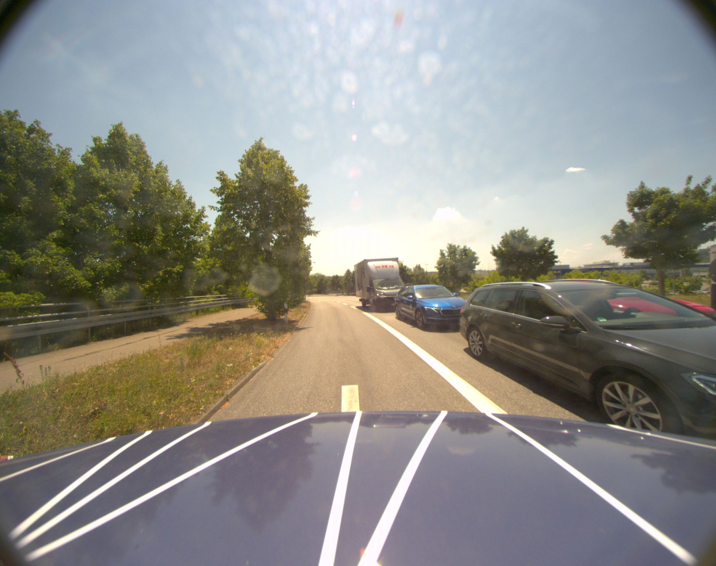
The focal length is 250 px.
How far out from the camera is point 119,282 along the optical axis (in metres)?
9.63

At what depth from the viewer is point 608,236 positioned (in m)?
19.6

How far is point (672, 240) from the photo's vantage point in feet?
54.1

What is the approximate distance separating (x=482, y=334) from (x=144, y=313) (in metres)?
12.7

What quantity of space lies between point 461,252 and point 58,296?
4232 cm

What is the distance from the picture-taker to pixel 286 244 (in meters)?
11.7

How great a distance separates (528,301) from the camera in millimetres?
3693

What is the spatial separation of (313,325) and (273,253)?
12.2ft

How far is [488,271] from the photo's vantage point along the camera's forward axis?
57.1 m

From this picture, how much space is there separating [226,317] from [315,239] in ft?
25.0

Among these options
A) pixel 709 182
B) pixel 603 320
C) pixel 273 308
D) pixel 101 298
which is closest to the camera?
pixel 603 320

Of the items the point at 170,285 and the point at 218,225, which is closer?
the point at 170,285

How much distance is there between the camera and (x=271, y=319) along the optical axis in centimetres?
1166

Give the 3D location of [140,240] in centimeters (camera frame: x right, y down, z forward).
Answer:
(-1084, -223, 1247)

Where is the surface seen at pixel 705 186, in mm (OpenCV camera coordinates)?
(22982, -6543, 16688)

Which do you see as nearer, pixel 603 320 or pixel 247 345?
pixel 603 320

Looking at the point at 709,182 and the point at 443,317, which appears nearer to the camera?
the point at 443,317

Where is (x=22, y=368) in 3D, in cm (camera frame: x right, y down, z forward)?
(-725, 179, 541)

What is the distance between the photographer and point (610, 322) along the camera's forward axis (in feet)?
12.3

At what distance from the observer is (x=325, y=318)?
45.2 feet

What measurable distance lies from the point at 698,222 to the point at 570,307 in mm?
22492

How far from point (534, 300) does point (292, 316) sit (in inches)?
495

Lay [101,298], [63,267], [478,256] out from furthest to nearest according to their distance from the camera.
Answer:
[478,256], [101,298], [63,267]
